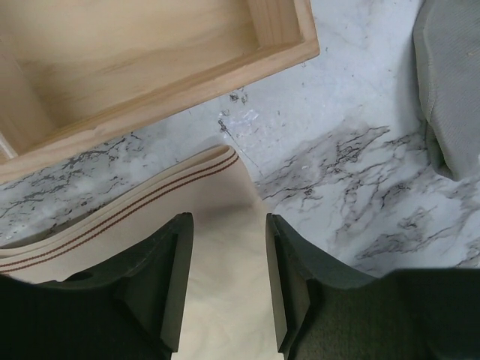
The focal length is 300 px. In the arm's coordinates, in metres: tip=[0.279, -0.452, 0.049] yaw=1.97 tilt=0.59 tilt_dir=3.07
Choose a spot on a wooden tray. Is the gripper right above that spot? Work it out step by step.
Wooden tray: pixel (94, 70)
Spot straight below the gripper: (218, 200)
Gap right in the image ≈ -0.055 m
Gap up in the image ≈ 0.072 m
Image right, in the arm's axes = (cos(yaw), sin(yaw)) = (cos(1.97), sin(1.97)) = (-0.389, 0.921)
Image up, in the arm's axes = (-sin(yaw), cos(yaw)) = (-0.921, -0.389)
Move = gap right × image right + gap up × image up = -0.055 × (-0.389, 0.921) + 0.072 × (-0.921, -0.389) = (-0.045, -0.079) m
New position = tip + move = (0.279, -0.452) + (-0.045, -0.079) = (0.234, -0.531) m
Length of the move = √((-0.045)² + (-0.079)²) = 0.091 m
Lined up (within 0.02 m)? 0.091 ≥ 0.02, so no
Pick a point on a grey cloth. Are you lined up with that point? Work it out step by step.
Grey cloth: pixel (447, 26)
Spot straight below the gripper: (218, 200)
Gap right in the image ≈ 0.134 m
Gap up in the image ≈ 0.096 m
Image right, in the arm's axes = (cos(yaw), sin(yaw)) = (cos(1.97), sin(1.97)) = (-0.389, 0.921)
Image up, in the arm's axes = (-sin(yaw), cos(yaw)) = (-0.921, -0.389)
Move = gap right × image right + gap up × image up = 0.134 × (-0.389, 0.921) + 0.096 × (-0.921, -0.389) = (-0.141, 0.086) m
New position = tip + move = (0.279, -0.452) + (-0.141, 0.086) = (0.138, -0.366) m
Length of the move = √((-0.141)² + 0.086²) = 0.165 m
Lined up (within 0.02 m)? 0.165 ≥ 0.02, so no
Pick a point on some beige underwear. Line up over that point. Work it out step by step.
Beige underwear: pixel (227, 324)
Spot straight below the gripper: (218, 200)
Gap right in the image ≈ 0.005 m
Gap up in the image ≈ -0.103 m
Image right, in the arm's axes = (cos(yaw), sin(yaw)) = (cos(1.97), sin(1.97)) = (-0.389, 0.921)
Image up, in the arm's axes = (-sin(yaw), cos(yaw)) = (-0.921, -0.389)
Move = gap right × image right + gap up × image up = 0.005 × (-0.389, 0.921) + (-0.103) × (-0.921, -0.389) = (0.093, 0.045) m
New position = tip + move = (0.279, -0.452) + (0.093, 0.045) = (0.372, -0.407) m
Length of the move = √(0.093² + 0.045²) = 0.103 m
Lined up before the move (within 0.02 m)? 0.103 ≥ 0.02, so no
